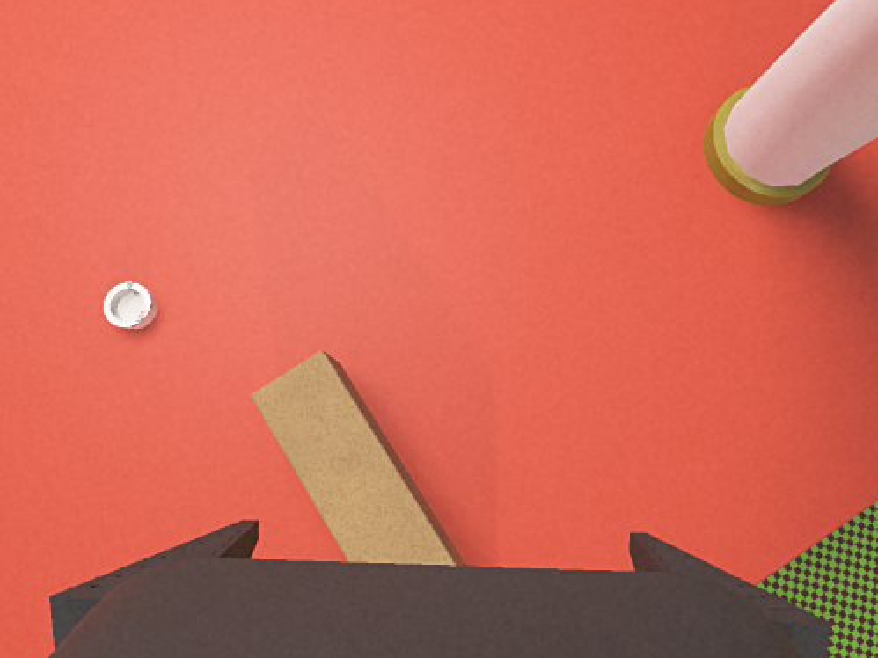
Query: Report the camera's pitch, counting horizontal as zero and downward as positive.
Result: approx. 80 degrees
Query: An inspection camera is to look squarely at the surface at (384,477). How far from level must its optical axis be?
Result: approx. 90 degrees
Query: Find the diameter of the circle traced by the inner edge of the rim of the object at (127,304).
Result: approx. 0.023 m
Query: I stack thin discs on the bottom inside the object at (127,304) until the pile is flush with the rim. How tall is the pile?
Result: approx. 0.010 m
